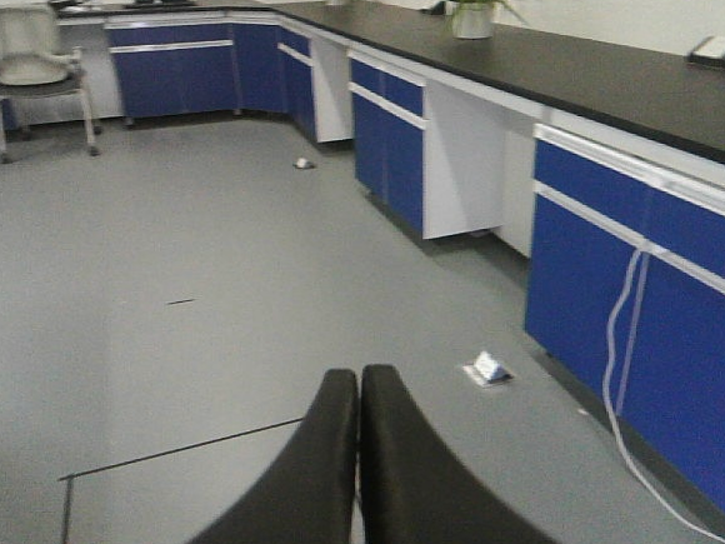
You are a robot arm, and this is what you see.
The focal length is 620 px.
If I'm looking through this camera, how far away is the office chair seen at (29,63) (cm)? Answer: Approx. 336.6 centimeters
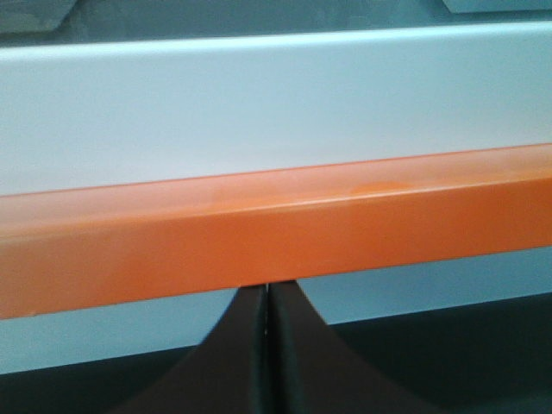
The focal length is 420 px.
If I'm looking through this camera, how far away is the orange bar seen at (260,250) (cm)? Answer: Approx. 10.4 centimeters
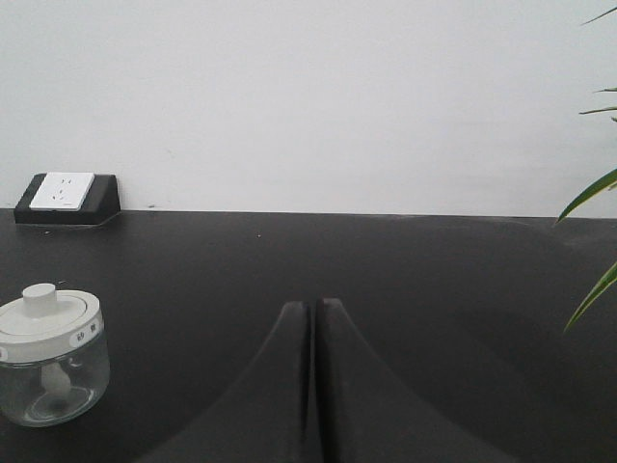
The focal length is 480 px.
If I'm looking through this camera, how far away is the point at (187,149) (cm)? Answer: Approx. 86.1 centimeters
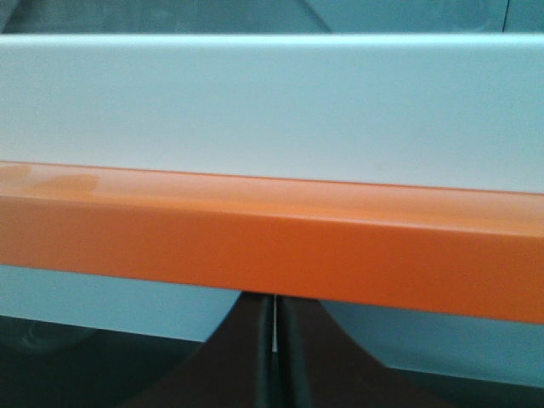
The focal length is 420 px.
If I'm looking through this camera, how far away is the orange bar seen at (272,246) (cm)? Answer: Approx. 9.4 centimeters
